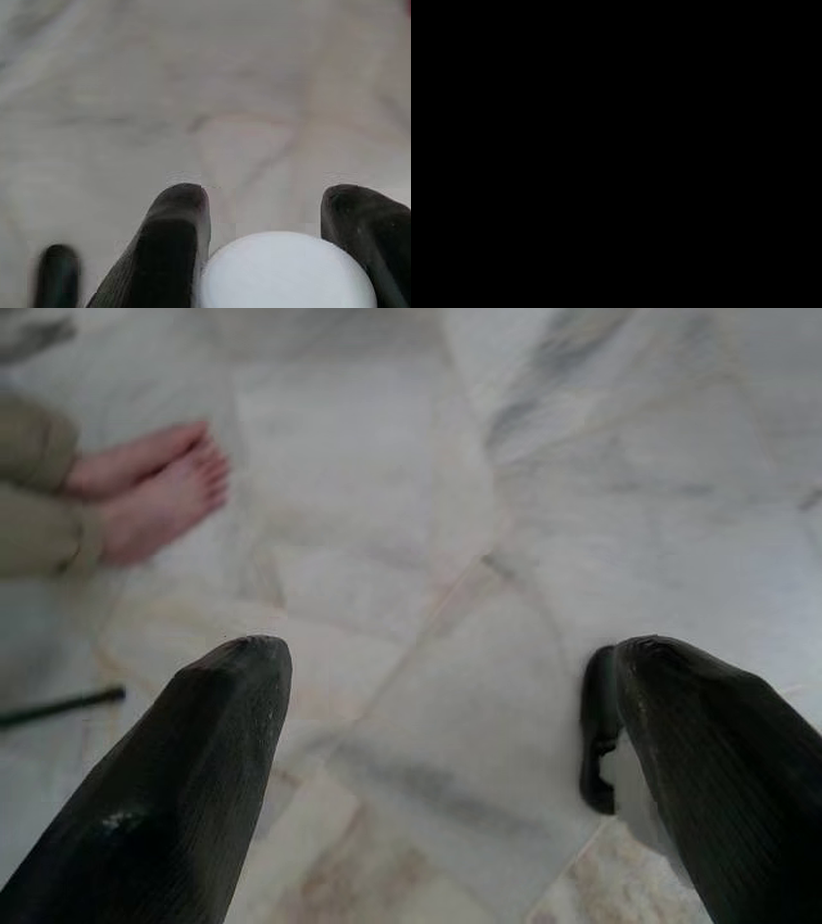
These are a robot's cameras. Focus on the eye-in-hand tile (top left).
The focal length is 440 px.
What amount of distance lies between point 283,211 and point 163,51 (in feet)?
1.169

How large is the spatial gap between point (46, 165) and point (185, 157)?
243 mm

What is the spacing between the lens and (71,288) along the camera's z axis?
65.4 centimetres

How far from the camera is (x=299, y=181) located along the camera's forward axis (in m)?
0.732

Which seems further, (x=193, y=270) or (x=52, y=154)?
(x=52, y=154)

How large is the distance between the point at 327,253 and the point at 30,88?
31.99 inches

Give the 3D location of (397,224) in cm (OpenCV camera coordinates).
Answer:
(3.1, 1.1, 7.0)

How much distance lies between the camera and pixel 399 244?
0.067 m

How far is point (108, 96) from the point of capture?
0.790 m

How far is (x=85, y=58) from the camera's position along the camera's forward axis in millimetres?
807

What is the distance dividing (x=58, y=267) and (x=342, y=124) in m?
0.531

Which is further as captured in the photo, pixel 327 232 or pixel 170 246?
pixel 327 232

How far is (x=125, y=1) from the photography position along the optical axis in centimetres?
82.8

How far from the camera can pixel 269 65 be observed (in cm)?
80.1

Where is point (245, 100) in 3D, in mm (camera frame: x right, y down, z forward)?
(69, -93, 782)

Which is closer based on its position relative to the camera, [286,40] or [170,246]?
[170,246]

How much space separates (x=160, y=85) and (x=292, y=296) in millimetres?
745

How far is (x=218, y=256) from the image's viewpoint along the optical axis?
0.074 meters

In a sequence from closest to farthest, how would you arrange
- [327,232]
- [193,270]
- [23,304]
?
[193,270]
[327,232]
[23,304]

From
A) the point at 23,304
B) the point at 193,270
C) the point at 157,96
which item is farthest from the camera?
the point at 157,96

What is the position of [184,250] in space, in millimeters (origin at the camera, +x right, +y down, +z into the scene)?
(-3, 14, 66)

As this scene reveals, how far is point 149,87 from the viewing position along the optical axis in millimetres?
791

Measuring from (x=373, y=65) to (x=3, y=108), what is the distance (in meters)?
0.677
